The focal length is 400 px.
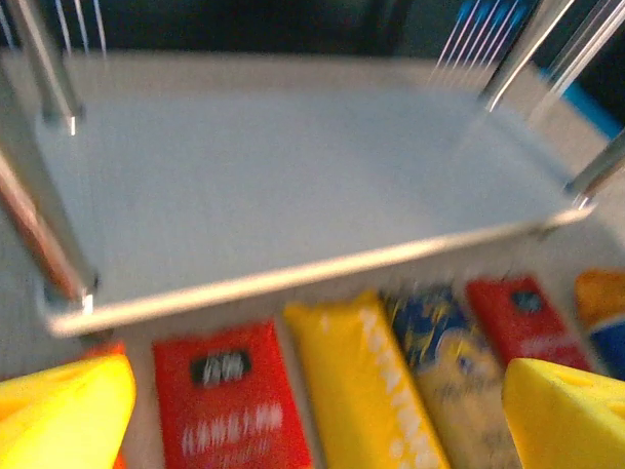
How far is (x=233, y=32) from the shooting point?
0.507 meters

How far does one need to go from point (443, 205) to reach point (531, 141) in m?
0.188

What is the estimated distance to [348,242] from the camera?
11.88 inches

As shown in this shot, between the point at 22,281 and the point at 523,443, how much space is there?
1.094 ft

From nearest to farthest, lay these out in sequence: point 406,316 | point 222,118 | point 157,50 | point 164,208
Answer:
point 164,208, point 406,316, point 222,118, point 157,50

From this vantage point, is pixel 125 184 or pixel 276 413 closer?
pixel 276 413

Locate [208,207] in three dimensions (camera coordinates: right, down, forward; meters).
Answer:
(-0.076, -0.019, 0.291)

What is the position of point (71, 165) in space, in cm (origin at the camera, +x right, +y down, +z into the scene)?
(-17.4, -5.0, 28.5)

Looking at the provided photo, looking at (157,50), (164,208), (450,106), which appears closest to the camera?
(164,208)

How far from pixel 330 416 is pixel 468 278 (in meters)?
0.208

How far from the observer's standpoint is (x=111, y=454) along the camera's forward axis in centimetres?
8.5

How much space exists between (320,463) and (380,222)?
0.584ft

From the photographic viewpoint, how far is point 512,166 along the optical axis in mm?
412

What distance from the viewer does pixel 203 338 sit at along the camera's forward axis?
0.897 ft

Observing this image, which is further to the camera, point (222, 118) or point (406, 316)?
point (222, 118)

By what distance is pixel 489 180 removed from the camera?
0.389 metres

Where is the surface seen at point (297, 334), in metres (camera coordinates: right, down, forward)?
(-0.011, 0.074, 0.298)

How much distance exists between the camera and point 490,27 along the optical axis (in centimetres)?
63.8

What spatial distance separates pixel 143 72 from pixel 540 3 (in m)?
0.438

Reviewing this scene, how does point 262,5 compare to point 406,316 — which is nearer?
point 406,316

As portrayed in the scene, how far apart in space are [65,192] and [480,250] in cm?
38.2

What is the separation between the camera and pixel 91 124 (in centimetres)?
31.2

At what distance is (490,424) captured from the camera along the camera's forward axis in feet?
0.915
